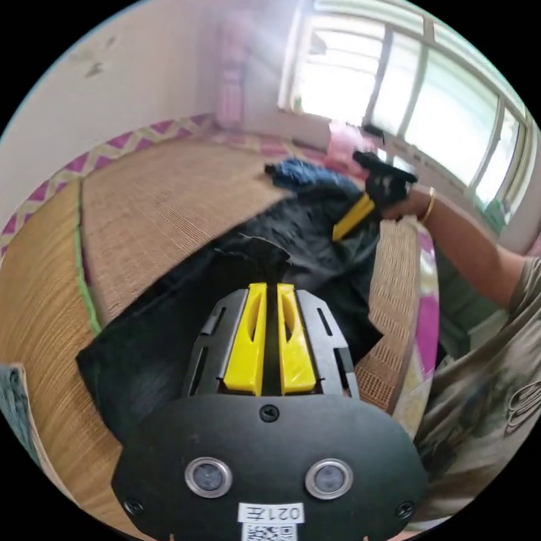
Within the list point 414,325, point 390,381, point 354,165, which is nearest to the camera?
point 390,381

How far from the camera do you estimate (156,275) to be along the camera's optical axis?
43.2 cm

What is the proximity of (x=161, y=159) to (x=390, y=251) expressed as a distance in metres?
1.829

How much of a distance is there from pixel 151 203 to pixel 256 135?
2285mm

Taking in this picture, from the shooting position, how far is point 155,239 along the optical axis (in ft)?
1.729

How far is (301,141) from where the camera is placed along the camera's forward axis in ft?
6.361

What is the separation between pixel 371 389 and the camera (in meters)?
0.312

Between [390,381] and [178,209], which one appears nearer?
[390,381]

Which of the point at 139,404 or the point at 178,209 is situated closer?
the point at 139,404

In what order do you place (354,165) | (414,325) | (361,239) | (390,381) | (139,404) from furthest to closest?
(354,165), (361,239), (414,325), (390,381), (139,404)

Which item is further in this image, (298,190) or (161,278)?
(298,190)

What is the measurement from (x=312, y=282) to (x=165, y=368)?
1.356 feet

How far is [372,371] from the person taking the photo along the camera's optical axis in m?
0.344

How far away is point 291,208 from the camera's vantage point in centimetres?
70.4

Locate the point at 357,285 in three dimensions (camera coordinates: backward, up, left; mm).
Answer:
(-480, -43, -263)

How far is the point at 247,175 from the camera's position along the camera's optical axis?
960 mm

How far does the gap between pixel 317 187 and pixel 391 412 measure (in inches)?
37.30

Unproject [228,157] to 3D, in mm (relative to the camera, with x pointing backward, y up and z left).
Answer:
(-1214, 929, 345)

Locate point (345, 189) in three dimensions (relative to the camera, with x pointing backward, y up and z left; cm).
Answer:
(-80.6, 43.2, -39.4)

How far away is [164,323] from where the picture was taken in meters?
0.344

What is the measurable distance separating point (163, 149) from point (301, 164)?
1539mm

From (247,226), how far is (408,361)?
68.7 centimetres

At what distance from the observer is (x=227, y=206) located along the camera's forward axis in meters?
0.700
